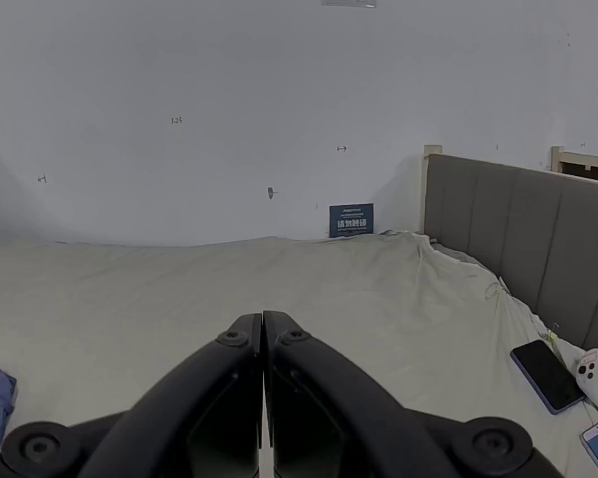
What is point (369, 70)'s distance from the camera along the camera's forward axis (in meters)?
1.067

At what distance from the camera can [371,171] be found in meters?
1.191

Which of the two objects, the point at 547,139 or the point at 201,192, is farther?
the point at 547,139

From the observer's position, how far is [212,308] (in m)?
0.722

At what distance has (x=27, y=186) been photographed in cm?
104.5

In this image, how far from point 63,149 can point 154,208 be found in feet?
1.542

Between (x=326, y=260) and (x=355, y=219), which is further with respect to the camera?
(x=355, y=219)

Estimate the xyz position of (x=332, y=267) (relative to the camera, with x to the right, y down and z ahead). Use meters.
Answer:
(0.099, 0.084, 0.940)

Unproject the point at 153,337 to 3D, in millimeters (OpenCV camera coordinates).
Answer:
(-289, 212, 597)

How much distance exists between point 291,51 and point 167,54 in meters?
0.467

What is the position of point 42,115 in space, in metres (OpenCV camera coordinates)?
(-1.063, -0.463, 0.961)

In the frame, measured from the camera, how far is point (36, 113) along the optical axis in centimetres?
95.3

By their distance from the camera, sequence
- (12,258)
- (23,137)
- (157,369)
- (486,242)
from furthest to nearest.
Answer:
(23,137) > (12,258) > (486,242) > (157,369)

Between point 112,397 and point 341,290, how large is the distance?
1.854ft

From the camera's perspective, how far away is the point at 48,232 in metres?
1.119

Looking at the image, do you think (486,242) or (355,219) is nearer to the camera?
(486,242)

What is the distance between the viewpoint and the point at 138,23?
2.959 ft

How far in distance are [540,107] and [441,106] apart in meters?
0.618

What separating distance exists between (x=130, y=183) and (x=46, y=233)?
0.510 m

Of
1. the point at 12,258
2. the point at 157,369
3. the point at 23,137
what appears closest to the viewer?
the point at 157,369

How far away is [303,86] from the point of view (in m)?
1.062

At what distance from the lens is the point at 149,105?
3.332 ft

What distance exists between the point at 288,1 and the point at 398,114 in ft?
1.986
